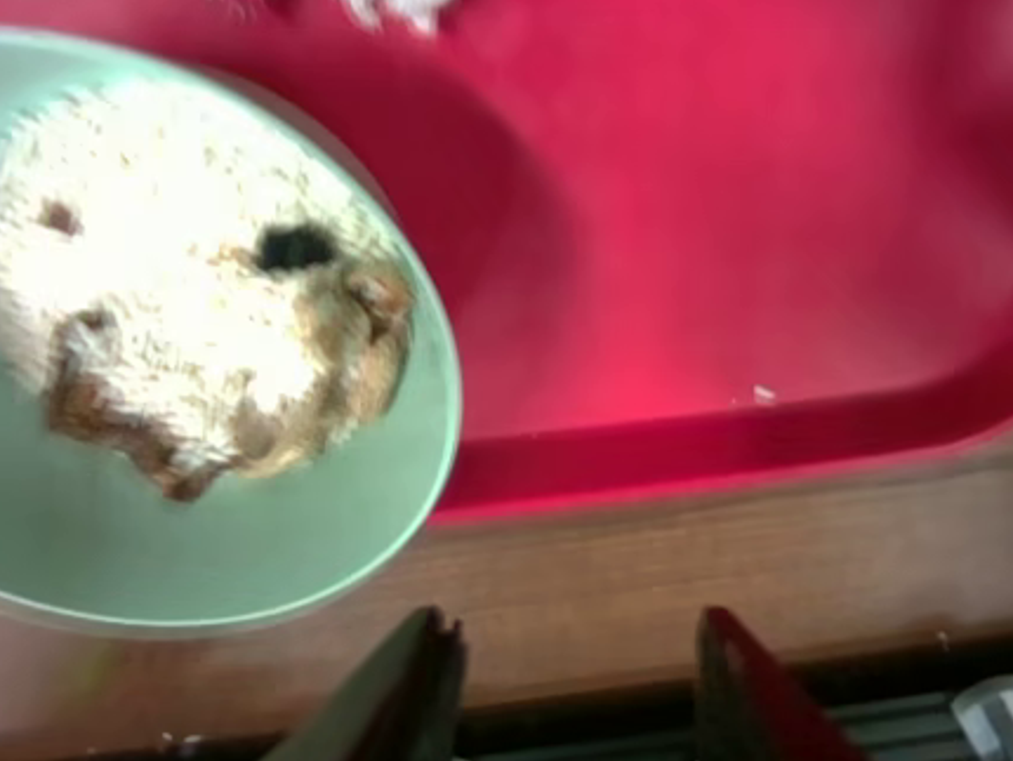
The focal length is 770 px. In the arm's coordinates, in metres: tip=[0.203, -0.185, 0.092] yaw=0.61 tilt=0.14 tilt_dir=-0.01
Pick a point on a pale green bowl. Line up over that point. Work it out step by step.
Pale green bowl: pixel (20, 512)
Spot straight below the gripper: (527, 294)
Offset right in the picture ≈ -0.113 m
Offset up in the picture ≈ -0.034 m
Picture right, in the arm's axes = (cos(yaw), sin(yaw)) = (cos(0.61), sin(0.61)) = (0.820, 0.573)
Picture up, in the arm's axes = (-sin(yaw), cos(yaw)) = (-0.573, 0.820)
Move = offset right × picture right + offset up × picture up = -0.113 × (0.820, 0.573) + (-0.034) × (-0.573, 0.820) = (-0.073, -0.093) m
New position = tip + move = (0.203, -0.185) + (-0.073, -0.093) = (0.130, -0.278) m
Length of the move = √((-0.073)² + (-0.093)²) = 0.118 m
Lined up to begin with (within 0.02 m)? 0.118 ≥ 0.02, so no
